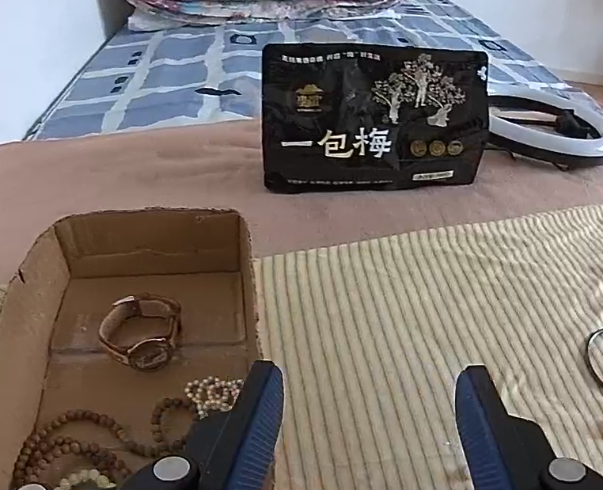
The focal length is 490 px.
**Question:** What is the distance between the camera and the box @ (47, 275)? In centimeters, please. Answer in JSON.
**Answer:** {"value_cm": 34.9}

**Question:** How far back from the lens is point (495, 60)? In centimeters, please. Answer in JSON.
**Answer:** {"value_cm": 95.3}

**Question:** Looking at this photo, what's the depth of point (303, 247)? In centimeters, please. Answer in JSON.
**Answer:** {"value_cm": 43.5}

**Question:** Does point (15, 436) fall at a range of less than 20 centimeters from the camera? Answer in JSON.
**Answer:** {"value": false}

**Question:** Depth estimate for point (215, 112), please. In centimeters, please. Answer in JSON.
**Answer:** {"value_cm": 67.5}

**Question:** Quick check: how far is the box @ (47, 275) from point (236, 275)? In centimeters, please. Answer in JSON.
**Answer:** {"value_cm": 15.6}

